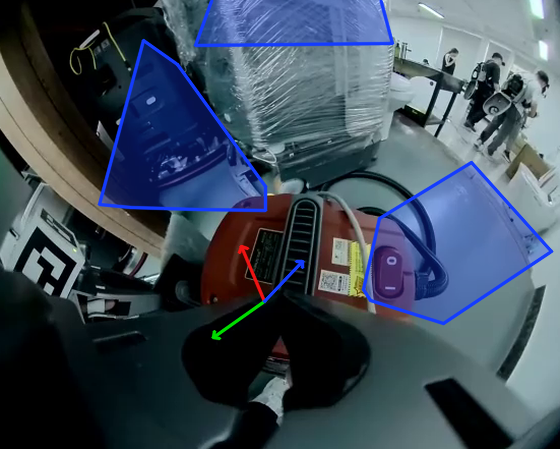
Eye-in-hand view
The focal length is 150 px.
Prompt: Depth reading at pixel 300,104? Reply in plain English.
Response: 368 millimetres from the camera.

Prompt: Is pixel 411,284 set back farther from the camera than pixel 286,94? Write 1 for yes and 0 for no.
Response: 0

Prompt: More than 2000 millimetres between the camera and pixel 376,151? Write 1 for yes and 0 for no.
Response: 0

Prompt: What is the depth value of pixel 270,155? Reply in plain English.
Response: It's 500 millimetres away.

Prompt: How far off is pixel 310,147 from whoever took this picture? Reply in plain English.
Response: I'd estimate 509 millimetres.

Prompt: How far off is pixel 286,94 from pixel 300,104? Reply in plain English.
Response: Roughly 52 millimetres in a straight line.

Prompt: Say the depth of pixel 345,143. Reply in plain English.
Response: The camera is 542 millimetres from pixel 345,143.

